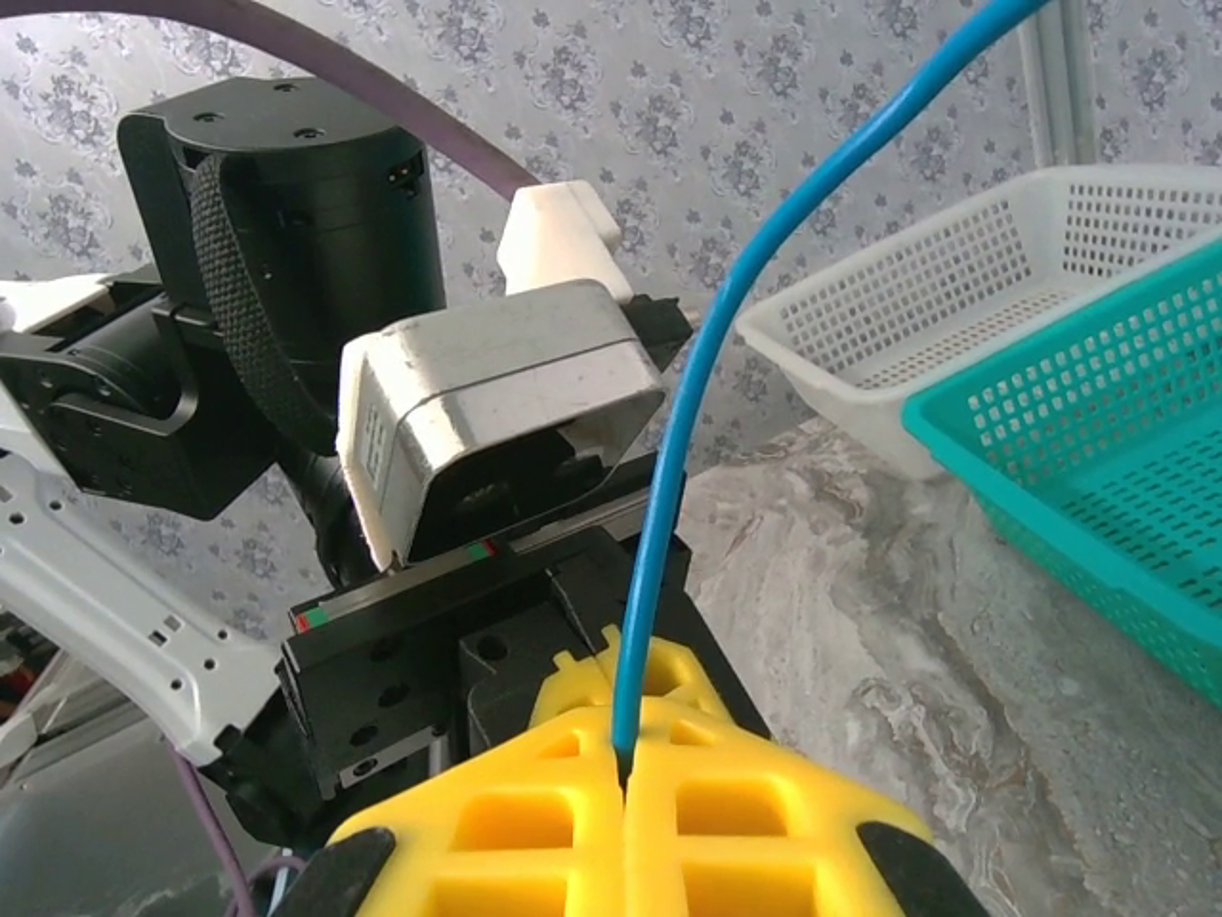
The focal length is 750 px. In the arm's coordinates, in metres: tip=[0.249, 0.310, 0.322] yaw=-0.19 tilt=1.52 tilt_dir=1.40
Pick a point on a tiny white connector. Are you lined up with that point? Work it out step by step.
Tiny white connector: at (562, 237)
Going straight down, the gripper lands: below the image
Gap right in the image ≈ 0.010 m
Gap up in the image ≈ 0.065 m
Image right, in the arm's axes = (cos(yaw), sin(yaw)) = (cos(-0.19), sin(-0.19)) = (0.982, -0.189)
Image up, in the arm's axes = (-sin(yaw), cos(yaw)) = (0.189, 0.982)
Move = gap right · image right + gap up · image up = 0.010 · (0.982, -0.189) + 0.065 · (0.189, 0.982) = (0.022, 0.062) m
Goal = tip + move = (0.249, 0.310) + (0.022, 0.062) = (0.271, 0.372) m
Length of the move = √(0.022² + 0.062²) = 0.066 m
Lined up (within 0.02 m)? 0.066 ≥ 0.02, so no
